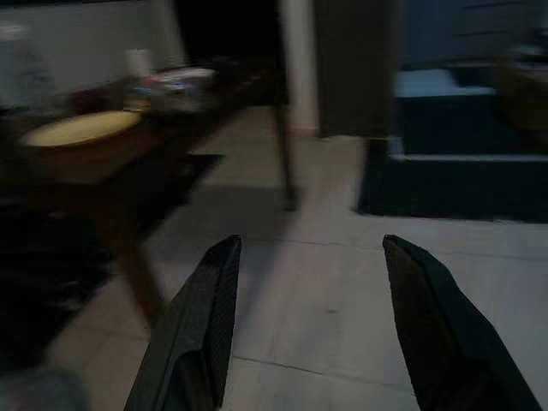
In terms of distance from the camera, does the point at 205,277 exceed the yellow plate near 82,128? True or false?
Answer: False.
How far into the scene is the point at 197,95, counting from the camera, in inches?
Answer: Approx. 29.6 in.
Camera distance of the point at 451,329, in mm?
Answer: Approx. 71 mm.
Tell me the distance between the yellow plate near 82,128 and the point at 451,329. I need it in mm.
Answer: Approx. 876 mm.
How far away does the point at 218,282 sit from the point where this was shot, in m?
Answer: Approx. 0.082 m.
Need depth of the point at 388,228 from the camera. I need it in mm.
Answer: Approx. 1372 mm.
